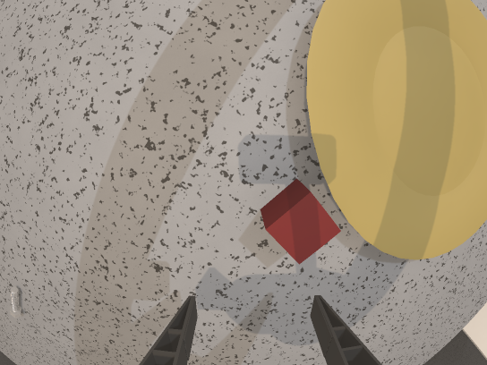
In the wrist cam, what up/down offset separates the end effector's pointing axis from the cube? Use centimetres. Answer in JSON. Use signs: + is up. -> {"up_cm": 5.0}
where's the bolt from the tool tip, lateral vertical and depth
Use centimetres. Answer in JSON. Positive means left and up and forward. -> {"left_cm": 27.7, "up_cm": -7.3, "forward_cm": 3.3}
Lining up with the plate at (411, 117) — what's the left/right and up/down move for the gripper? Use centimetres. Answer in JSON. Count left and up as positive. -> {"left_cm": -11.3, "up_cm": 11.6}
Determine if the end effector, advanced 2.5 centimetres along its pointing direction, would still be short of the plate. Answer in JSON. -> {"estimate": true}
how far forward must the claw go to be level with the cube
Use centimetres. Answer in JSON. -> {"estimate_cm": 1.2}
Gripper-to-point at (196, 46) alignment offset, please. Use centimetres. Answer in JSON. Use signs: + is left and up. -> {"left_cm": 3.5, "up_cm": 15.2}
